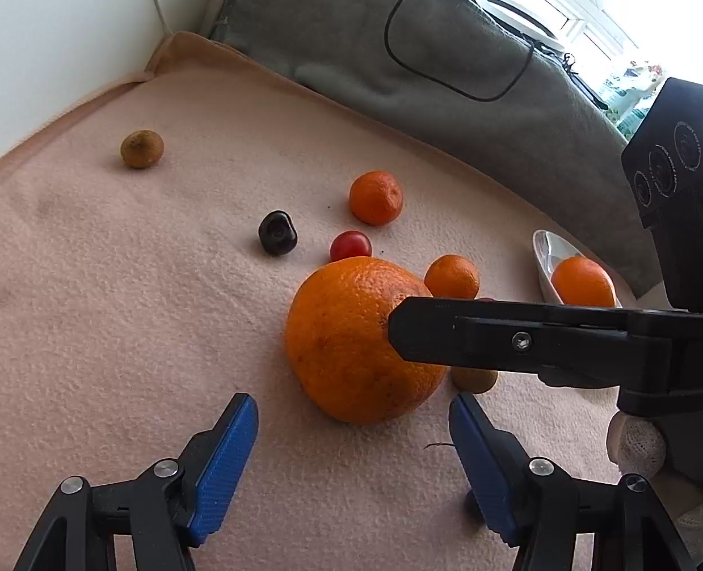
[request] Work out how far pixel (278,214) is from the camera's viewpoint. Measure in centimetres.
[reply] 18.6 cm
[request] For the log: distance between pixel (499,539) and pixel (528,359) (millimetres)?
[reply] 126 mm
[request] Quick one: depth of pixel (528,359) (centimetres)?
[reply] 7.5 cm
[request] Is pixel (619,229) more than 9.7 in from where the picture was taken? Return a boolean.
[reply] True
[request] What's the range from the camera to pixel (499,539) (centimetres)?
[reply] 12.9 cm
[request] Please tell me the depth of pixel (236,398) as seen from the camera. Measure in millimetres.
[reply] 107 mm
